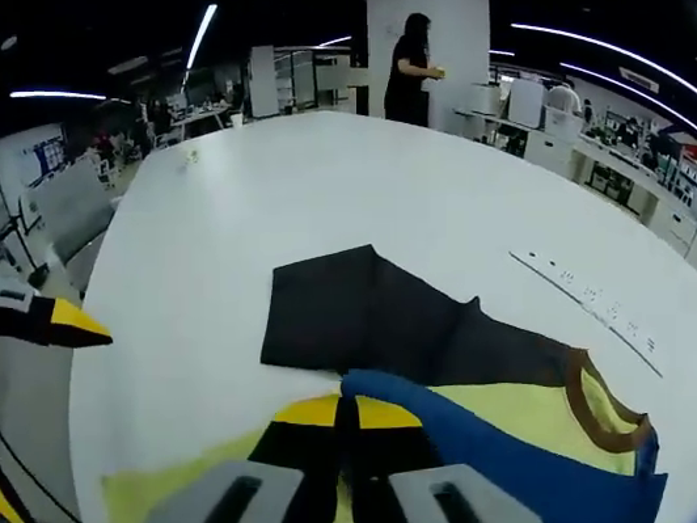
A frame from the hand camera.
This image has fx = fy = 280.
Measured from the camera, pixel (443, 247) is 343 millimeters away.
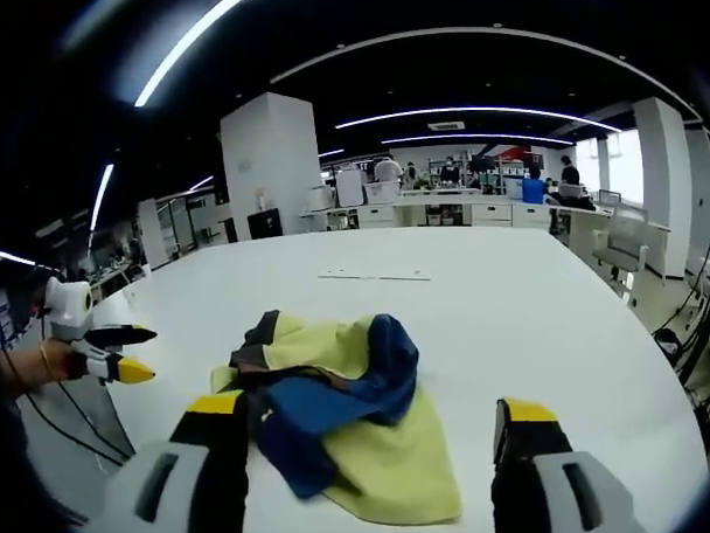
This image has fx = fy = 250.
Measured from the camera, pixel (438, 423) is 187 millimeters away.
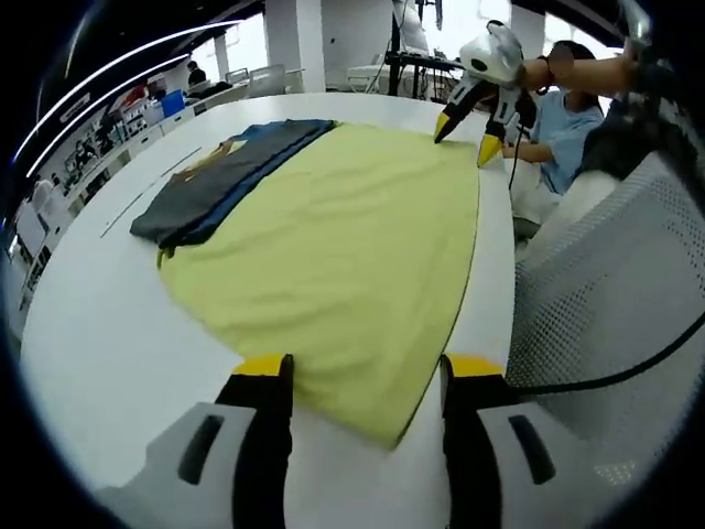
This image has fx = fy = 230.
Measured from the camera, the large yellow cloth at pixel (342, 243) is 174 millimeters away.
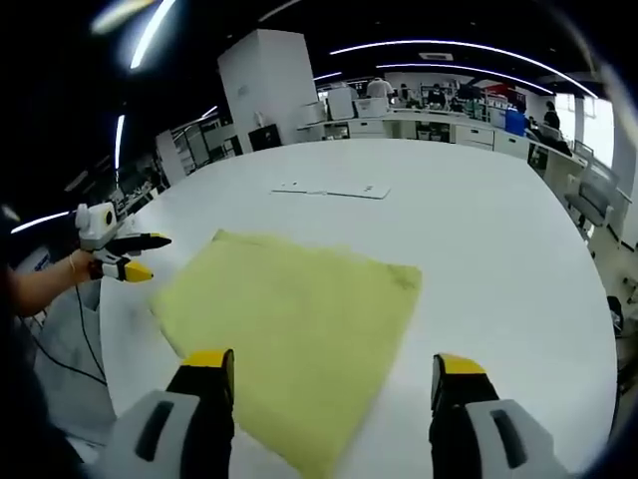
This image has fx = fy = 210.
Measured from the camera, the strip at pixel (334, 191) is 428 millimeters away.
